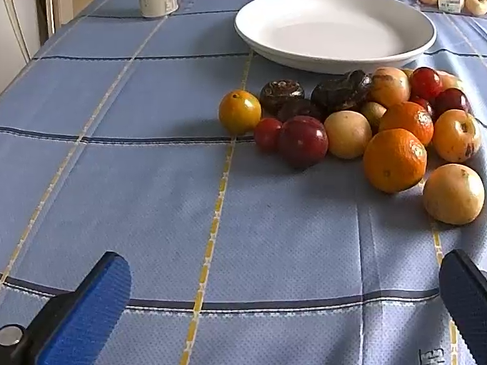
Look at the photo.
Q: Suppose something hits the small red fruit near column 265, row 135 on the side opposite the yellow-orange round fruit near column 394, row 155. Does the small red fruit near column 265, row 135 move left or right in the image?
A: right
Q: Would shifting the yellow-orange round fruit near column 394, row 155 to the left, in the camera's view, reduce its clearance from the small red fruit near column 265, row 135?
A: yes
